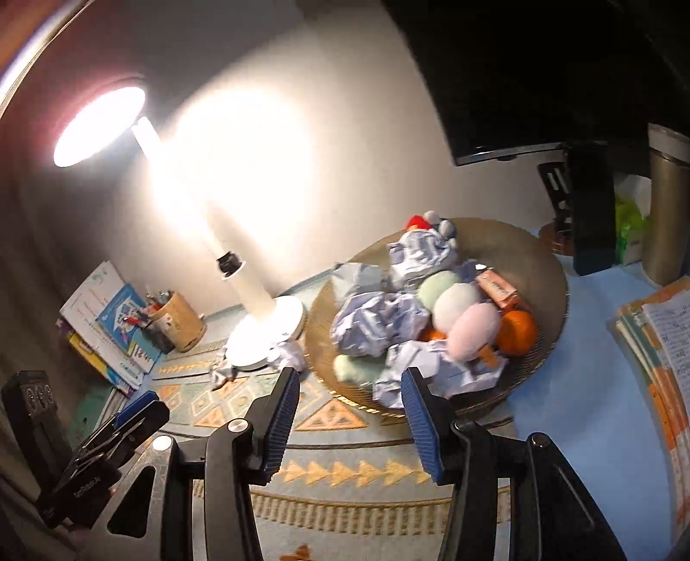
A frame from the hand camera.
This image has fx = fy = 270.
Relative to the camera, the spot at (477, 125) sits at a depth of 19.5 centimeters.
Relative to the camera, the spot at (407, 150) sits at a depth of 31.8 centimeters.
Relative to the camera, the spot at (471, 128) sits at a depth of 19.9 centimeters.
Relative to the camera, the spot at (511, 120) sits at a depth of 17.9 centimeters.
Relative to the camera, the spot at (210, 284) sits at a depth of 52.2 centimeters.
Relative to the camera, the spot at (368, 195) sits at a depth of 37.0 centimeters.
